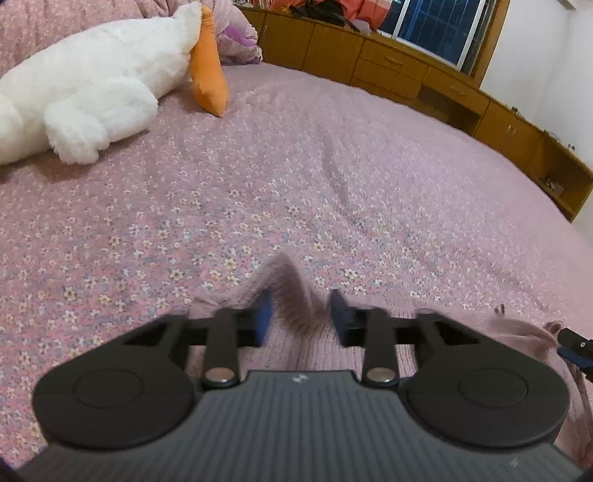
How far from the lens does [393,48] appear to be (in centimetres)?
162.2

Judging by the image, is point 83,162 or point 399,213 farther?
point 399,213

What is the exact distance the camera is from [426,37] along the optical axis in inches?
74.24

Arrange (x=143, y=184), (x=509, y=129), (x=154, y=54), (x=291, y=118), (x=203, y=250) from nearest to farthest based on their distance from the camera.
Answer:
(x=203, y=250), (x=143, y=184), (x=154, y=54), (x=291, y=118), (x=509, y=129)

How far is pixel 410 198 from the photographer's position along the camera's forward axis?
41.4 cm

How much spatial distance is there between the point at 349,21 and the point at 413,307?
2.26 m

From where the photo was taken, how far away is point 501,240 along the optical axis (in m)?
0.40

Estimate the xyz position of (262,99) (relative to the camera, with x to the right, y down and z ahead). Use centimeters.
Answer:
(-9.2, -31.5, 61.5)

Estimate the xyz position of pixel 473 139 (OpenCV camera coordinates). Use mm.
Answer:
(897, -461, 1170)

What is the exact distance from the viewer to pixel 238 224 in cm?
27.4

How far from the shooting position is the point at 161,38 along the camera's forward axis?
362 mm

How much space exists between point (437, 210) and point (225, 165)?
0.33 m

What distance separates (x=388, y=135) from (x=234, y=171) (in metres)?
0.47

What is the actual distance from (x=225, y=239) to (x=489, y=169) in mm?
922

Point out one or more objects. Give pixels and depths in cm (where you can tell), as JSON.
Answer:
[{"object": "small pink knit sweater", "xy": [297, 297]}, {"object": "floral pink bedspread", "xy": [259, 178], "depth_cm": 34.9}, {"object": "orange beak", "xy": [209, 71], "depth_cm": 47.1}]

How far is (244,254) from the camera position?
0.807 ft

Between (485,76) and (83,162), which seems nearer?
(83,162)

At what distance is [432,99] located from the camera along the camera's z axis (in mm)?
1892
